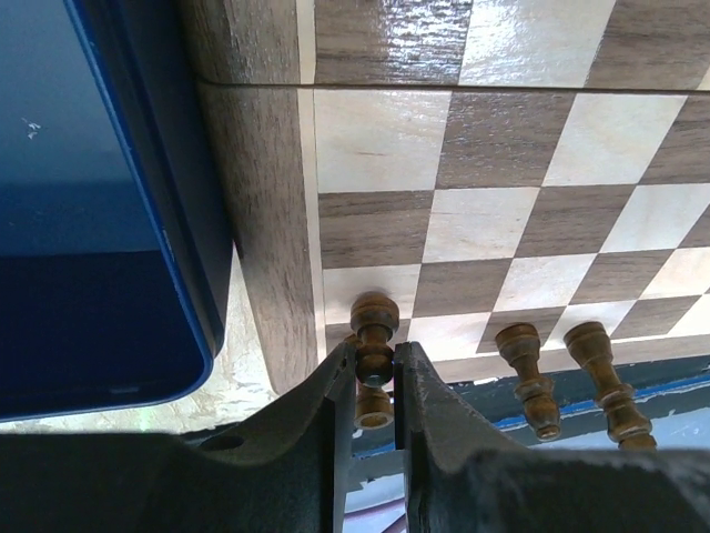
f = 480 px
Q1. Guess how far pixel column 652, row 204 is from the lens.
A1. About 13.8 centimetres.

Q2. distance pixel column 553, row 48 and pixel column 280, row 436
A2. About 9.5 centimetres.

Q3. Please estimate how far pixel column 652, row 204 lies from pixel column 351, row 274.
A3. About 9.6 centimetres.

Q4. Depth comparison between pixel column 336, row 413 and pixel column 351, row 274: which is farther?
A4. Pixel column 351, row 274.

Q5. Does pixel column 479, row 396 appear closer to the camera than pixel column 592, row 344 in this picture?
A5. No.

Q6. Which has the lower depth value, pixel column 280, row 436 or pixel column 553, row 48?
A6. Pixel column 280, row 436.

